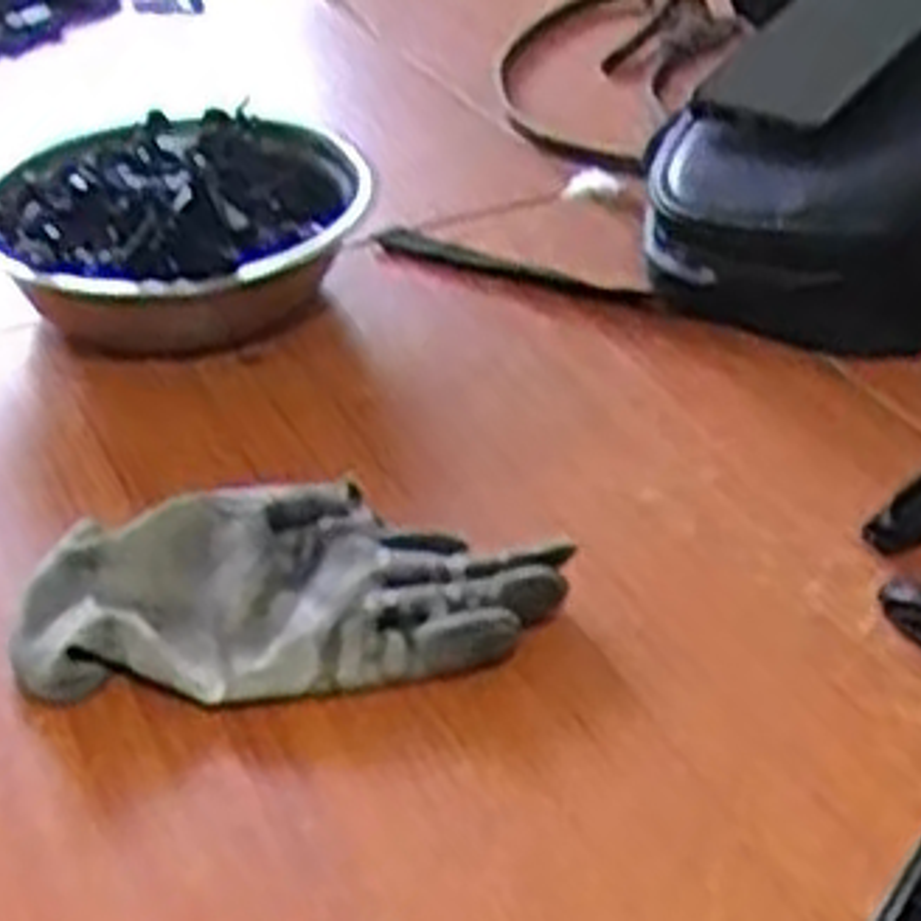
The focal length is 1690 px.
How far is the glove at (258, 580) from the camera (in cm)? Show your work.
Edge pixels: (17, 610), (573, 555)
Physical size: about 21.6 cm
Size in pixels = sqrt((573 - 17)^2 + (610 - 555)^2) = 559 px
Distance = focal length * physical size / size in pixels = 1690 * 21.6 / 559 = 65.3 cm
